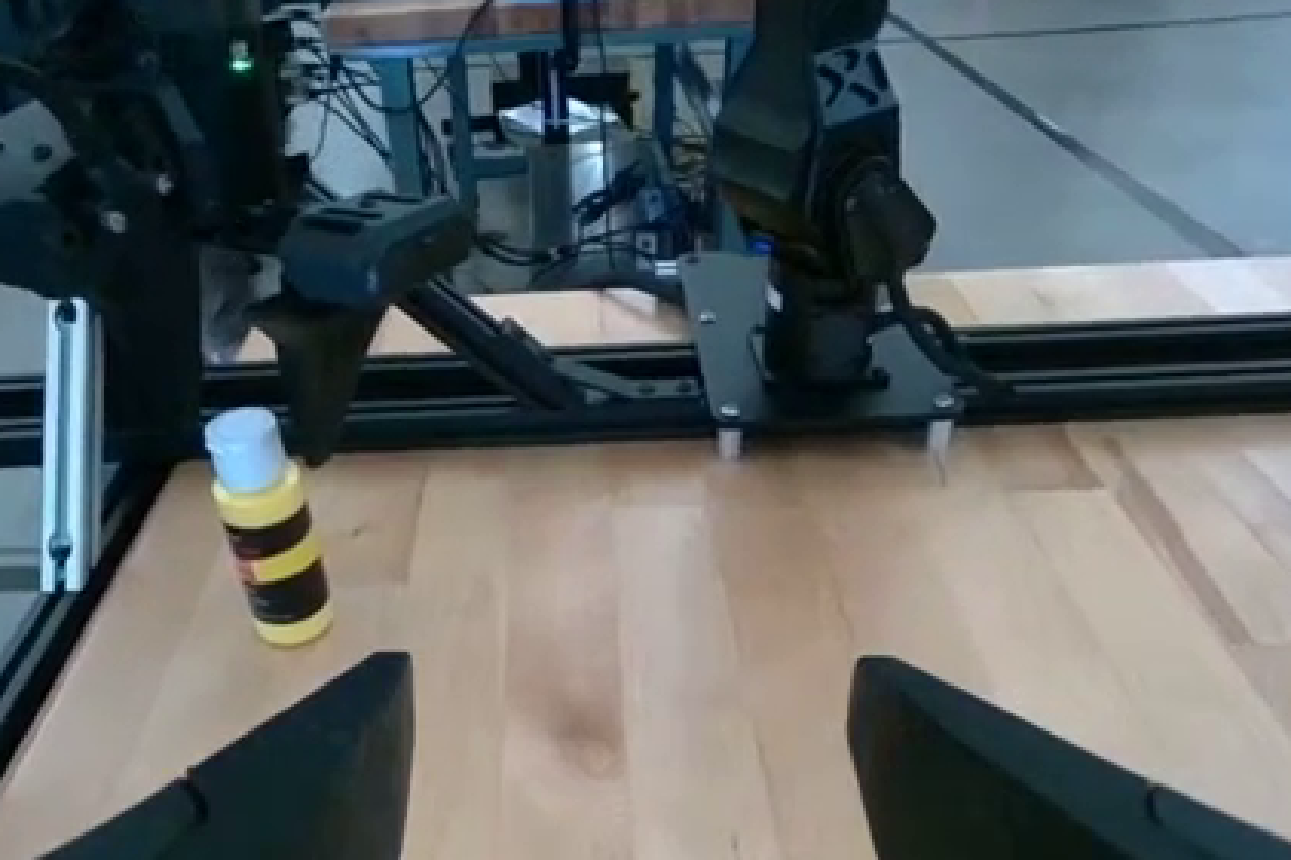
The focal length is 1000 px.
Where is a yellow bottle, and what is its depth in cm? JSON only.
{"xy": [258, 475], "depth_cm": 37.3}
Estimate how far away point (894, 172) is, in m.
0.445
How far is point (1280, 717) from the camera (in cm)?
35.8
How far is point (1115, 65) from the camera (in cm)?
394.3
